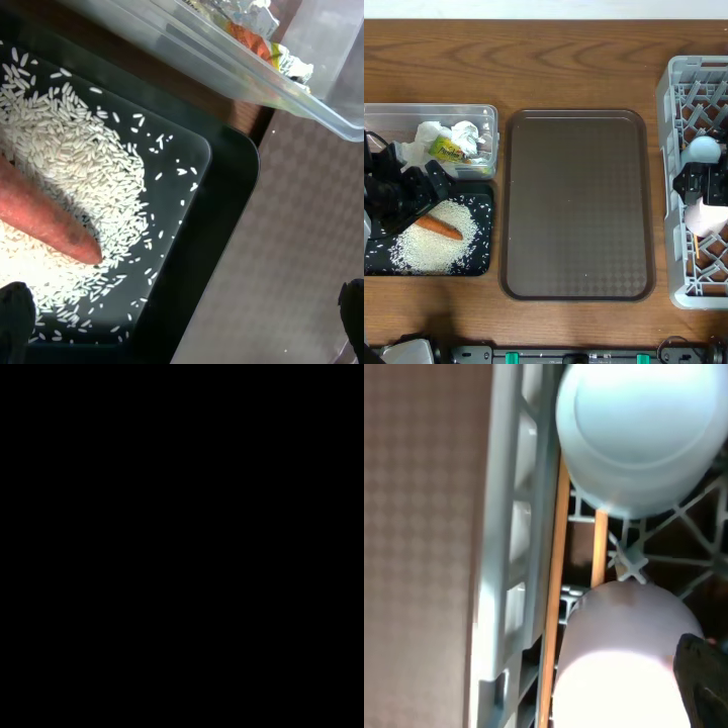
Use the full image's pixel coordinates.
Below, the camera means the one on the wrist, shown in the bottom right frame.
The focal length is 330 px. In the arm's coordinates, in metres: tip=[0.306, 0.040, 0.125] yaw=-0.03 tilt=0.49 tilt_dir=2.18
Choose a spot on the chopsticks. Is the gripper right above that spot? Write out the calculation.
Chopsticks: at (556, 566)
Going straight down, the gripper lands at: (564, 592)
Offset right in the picture ≈ -0.006 m
Offset up in the picture ≈ 0.017 m
Picture right, in the arm's axes = (cos(yaw), sin(yaw)) = (cos(-0.03), sin(-0.03)) = (1.000, -0.030)
Picture up, in the arm's axes = (-sin(yaw), cos(yaw)) = (0.030, 1.000)
Move = offset right × picture right + offset up × picture up = -0.006 × (1.000, -0.030) + 0.017 × (0.030, 1.000) = (-0.005, 0.017) m
Target = tip + move = (0.306, 0.040) + (-0.005, 0.017) = (0.301, 0.057) m
Distance to move = √((-0.005)² + 0.017²) = 0.018 m
Lined up (within 0.02 m)? 0.018 < 0.02, so yes
